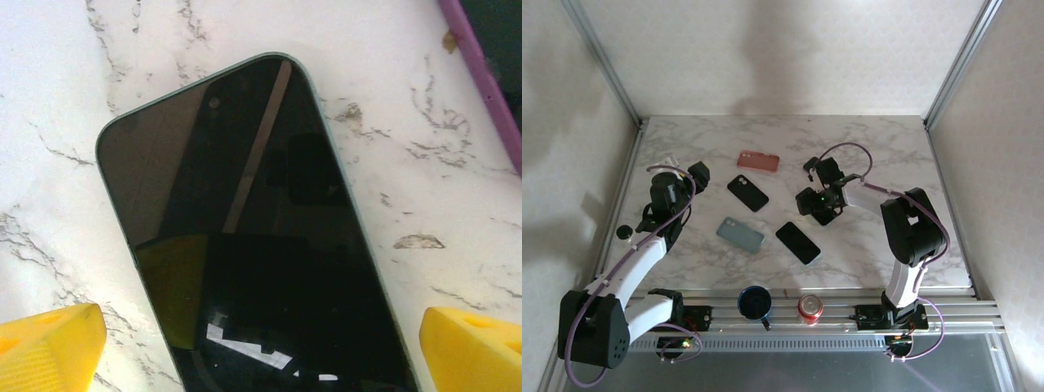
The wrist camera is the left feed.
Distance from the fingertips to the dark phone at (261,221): 29 mm.
